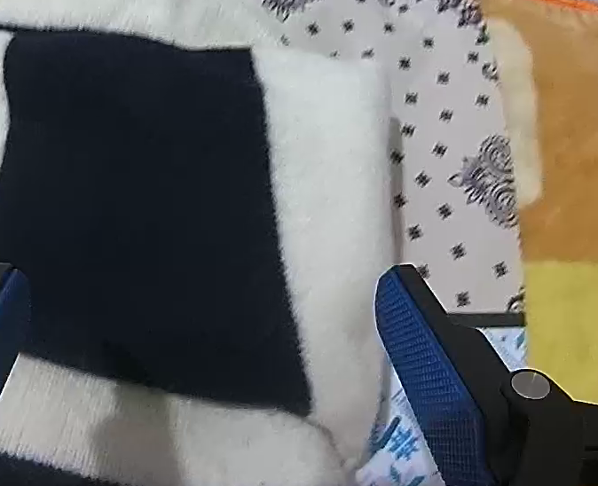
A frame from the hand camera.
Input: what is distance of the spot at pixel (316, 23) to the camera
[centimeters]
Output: ~27.5 centimeters
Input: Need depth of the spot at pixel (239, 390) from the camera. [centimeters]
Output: ~16.2 centimeters
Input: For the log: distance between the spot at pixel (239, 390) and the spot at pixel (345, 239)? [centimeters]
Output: ~6.1 centimeters
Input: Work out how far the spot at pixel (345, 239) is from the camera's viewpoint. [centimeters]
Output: ~18.7 centimeters
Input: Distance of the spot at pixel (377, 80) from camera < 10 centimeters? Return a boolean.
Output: false
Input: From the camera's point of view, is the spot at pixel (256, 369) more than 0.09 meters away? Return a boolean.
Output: true
